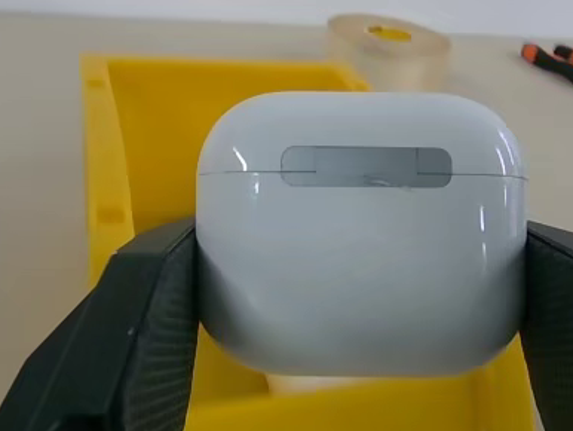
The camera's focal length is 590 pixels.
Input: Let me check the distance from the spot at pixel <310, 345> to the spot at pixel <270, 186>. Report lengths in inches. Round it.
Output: 1 inch
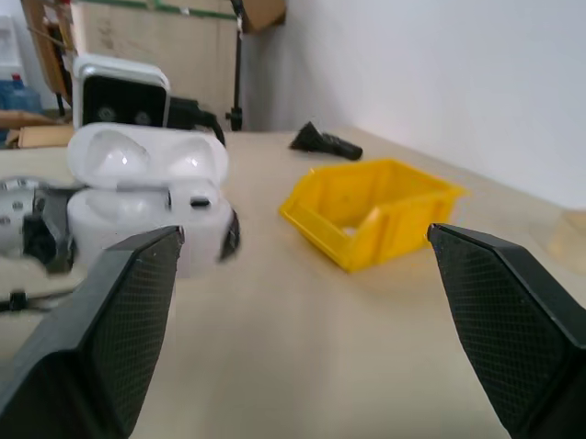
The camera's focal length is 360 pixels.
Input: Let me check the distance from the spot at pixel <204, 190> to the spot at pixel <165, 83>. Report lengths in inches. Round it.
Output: 3 inches
